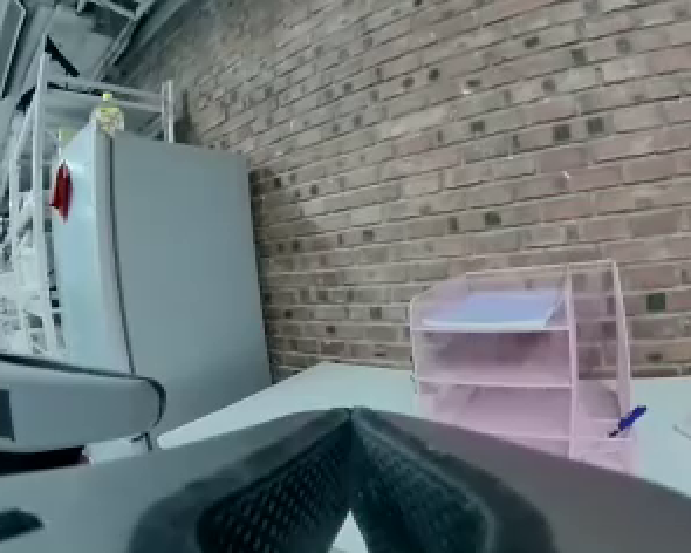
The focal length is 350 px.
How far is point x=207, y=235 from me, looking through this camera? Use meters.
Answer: 1.044
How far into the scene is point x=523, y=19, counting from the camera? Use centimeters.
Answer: 67.5
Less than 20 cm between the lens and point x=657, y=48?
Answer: no
